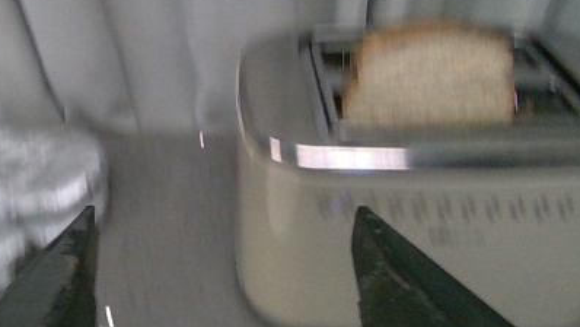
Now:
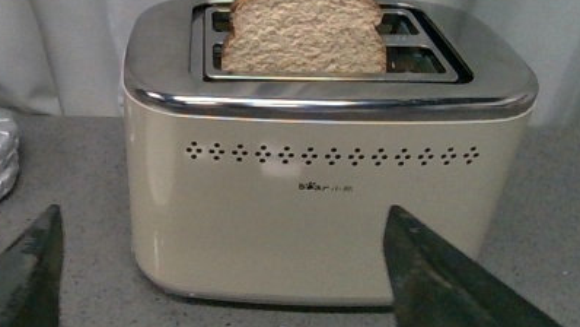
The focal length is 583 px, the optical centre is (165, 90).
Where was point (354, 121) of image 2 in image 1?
[490, 177]
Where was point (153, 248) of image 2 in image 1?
[268, 290]
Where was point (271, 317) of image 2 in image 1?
out of view
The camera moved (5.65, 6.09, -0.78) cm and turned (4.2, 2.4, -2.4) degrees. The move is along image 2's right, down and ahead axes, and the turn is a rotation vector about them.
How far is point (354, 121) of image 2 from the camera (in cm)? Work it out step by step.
In image 1: (490, 177)
Lens distortion: small
Corrected for the turn = (490, 177) rotated by (-4.2, -2.4, 2.4) degrees = (458, 232)
Shift in y = 232 - 121 = 111 px
Pixels from centre = 232 - 90 = 142 px
Depth = (focal length * move down - pixels from centre * move ahead) / shift = (583 * 6.09 - 142 * (-0.78)) / 111 = (3550.47 - (-110.76)) / 111 = 3661.23 / 111 = 33.0 cm
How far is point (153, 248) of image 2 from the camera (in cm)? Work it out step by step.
In image 1: (268, 290)
Lens distortion: small
Corrected for the turn = (268, 290) rotated by (-4.2, -2.4, 2.4) degrees = (236, 341)
Shift in y = 341 - 248 = 93 px
Pixels from centre = 341 - 90 = 251 px
Depth = (focal length * move down - pixels from centre * move ahead) / shift = (583 * 6.09 - 251 * (-0.78)) / 93 = (3550.47 - (-195.78)) / 93 = 3746.25 / 93 = 40.3 cm
